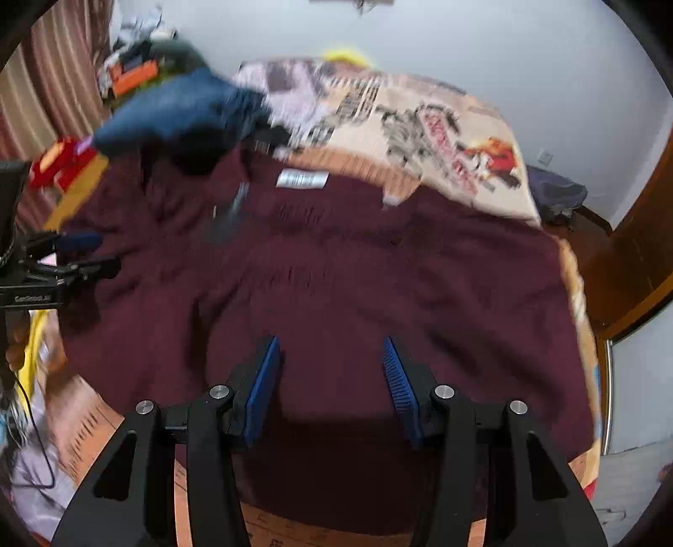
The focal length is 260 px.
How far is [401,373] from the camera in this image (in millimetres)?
85

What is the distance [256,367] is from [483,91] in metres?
1.503

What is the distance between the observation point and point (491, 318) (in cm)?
18.2

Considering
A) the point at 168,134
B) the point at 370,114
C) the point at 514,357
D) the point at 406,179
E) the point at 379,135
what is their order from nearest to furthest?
the point at 514,357, the point at 168,134, the point at 406,179, the point at 379,135, the point at 370,114

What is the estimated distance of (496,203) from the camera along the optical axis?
361 millimetres

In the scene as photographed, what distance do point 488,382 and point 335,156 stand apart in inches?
12.47

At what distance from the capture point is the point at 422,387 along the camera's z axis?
2.97 inches

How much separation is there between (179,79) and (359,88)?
0.402 metres

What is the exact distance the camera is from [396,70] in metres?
0.963

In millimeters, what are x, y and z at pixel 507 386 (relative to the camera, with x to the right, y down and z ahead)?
(131, 79, 145)

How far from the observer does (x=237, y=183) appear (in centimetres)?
25.4

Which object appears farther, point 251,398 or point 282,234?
point 282,234

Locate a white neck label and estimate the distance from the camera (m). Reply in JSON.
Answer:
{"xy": [302, 179], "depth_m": 0.293}

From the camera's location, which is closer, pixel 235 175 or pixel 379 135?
pixel 235 175

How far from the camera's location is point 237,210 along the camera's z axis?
25.3 centimetres

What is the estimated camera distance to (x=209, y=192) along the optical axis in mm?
269

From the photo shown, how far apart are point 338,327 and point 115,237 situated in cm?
26.7

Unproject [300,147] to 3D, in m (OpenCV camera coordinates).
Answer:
(-0.041, -0.194, 0.352)
